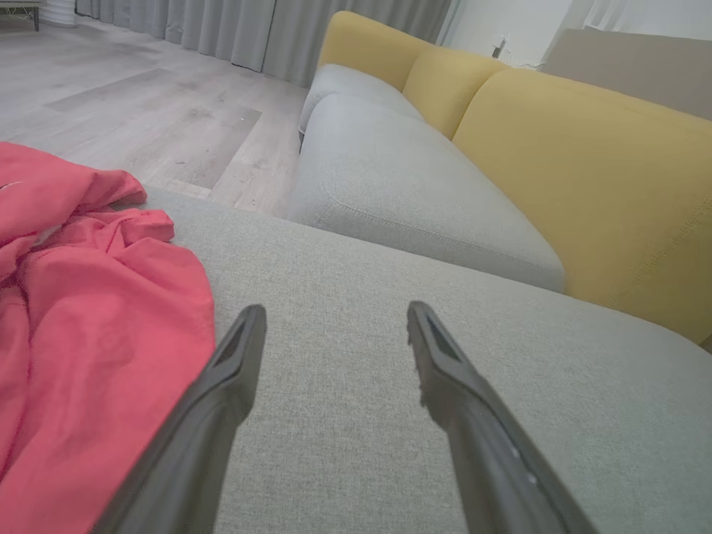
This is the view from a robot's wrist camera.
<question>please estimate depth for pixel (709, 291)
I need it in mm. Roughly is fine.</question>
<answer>Around 701 mm.</answer>
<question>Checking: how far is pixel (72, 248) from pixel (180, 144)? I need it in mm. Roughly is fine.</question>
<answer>Around 1431 mm.</answer>
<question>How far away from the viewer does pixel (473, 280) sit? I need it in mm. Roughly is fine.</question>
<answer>The depth is 469 mm.</answer>
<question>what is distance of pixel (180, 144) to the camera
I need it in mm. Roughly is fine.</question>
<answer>Roughly 1447 mm from the viewpoint.</answer>
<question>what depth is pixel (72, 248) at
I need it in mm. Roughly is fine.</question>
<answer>It's roughly 212 mm from the lens.</answer>
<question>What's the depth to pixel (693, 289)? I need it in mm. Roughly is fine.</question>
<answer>Somewhere near 696 mm.</answer>
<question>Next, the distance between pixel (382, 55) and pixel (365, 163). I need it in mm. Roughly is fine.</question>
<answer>My estimate is 2254 mm.</answer>
